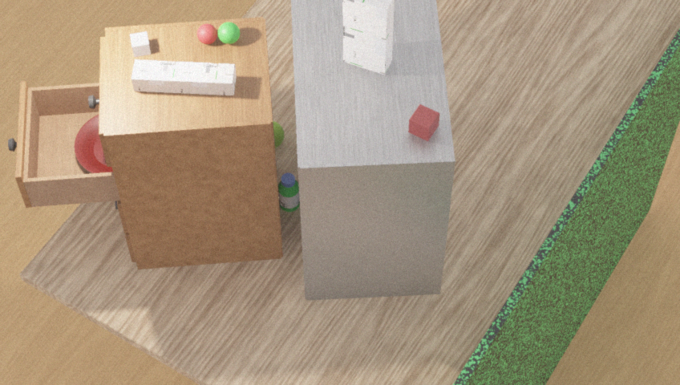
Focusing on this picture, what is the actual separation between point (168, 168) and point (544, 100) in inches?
39.31

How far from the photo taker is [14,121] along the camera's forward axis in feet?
14.306

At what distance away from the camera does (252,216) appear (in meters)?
2.849

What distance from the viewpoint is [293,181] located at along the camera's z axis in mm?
2994

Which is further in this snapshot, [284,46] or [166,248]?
[284,46]

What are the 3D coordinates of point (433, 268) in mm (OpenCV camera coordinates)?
(194, 157, 2857)

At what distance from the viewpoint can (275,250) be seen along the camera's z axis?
2.971 metres

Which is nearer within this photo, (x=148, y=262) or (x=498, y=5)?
(x=148, y=262)

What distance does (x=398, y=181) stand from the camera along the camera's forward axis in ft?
8.466

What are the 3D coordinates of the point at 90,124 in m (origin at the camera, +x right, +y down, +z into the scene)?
(-0.520, -0.141, 2.865)

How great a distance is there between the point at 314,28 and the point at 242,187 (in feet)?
1.141

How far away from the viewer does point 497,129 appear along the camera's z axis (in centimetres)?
319.0

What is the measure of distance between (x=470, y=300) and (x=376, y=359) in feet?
0.808

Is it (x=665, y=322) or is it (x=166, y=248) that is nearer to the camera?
(x=166, y=248)

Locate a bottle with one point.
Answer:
[289,192]

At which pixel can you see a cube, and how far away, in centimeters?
[423,122], 253.2 centimeters

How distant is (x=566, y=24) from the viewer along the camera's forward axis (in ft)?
11.036

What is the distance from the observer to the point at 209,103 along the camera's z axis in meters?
2.614

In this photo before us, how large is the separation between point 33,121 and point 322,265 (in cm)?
66.3
